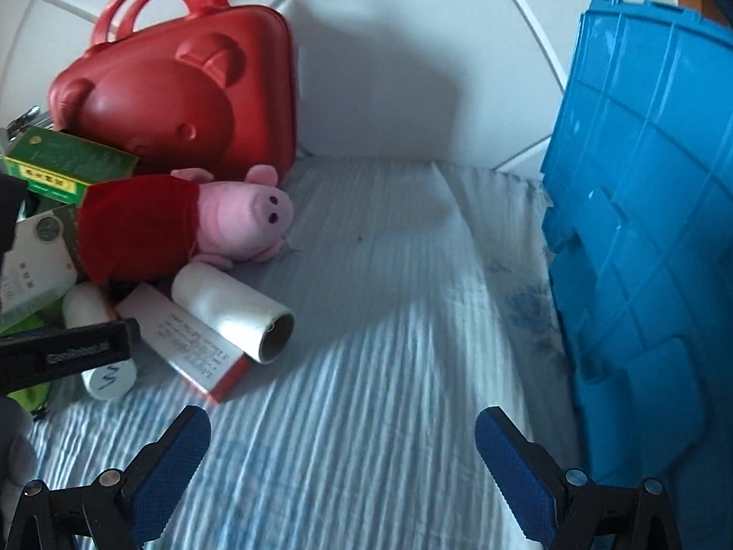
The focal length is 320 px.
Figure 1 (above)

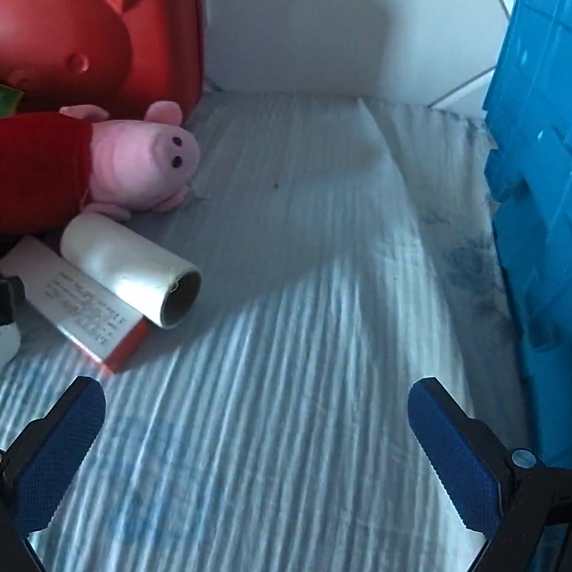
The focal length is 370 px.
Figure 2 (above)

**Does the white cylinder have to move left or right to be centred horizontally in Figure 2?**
right

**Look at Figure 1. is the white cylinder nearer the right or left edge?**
left

